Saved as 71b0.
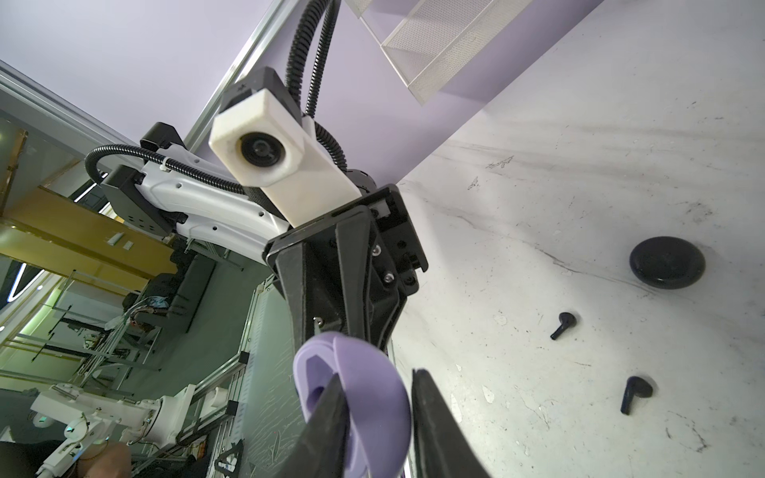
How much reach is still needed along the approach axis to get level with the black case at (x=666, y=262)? Roughly 146 mm ahead of the tips.
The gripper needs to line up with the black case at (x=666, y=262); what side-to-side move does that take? It comes to 271 mm right.
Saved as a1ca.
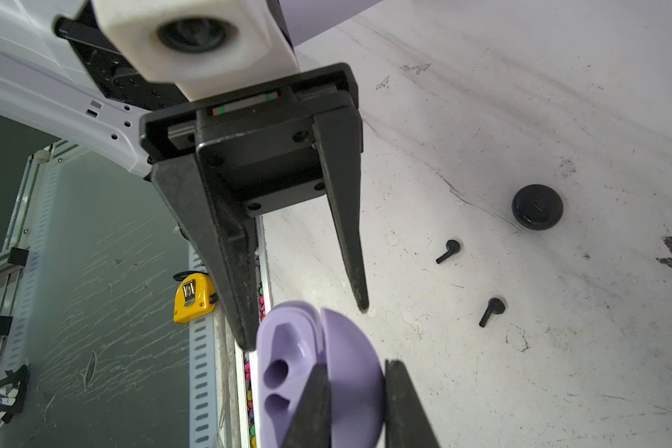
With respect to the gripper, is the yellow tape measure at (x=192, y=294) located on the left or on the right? Looks like left.
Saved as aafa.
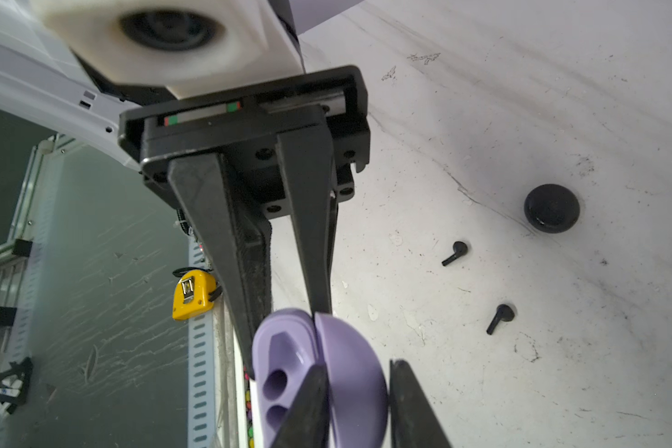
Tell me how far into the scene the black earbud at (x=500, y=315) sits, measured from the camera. The black earbud at (x=500, y=315) sits about 300 mm away.
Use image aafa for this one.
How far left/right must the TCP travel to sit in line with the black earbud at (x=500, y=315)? Should be 144 mm right.
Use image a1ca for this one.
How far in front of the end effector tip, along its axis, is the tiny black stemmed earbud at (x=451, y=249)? That'd be 231 mm.
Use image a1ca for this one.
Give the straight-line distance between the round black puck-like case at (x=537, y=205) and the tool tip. Close to 315 mm.
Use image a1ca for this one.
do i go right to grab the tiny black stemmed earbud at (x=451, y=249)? Yes
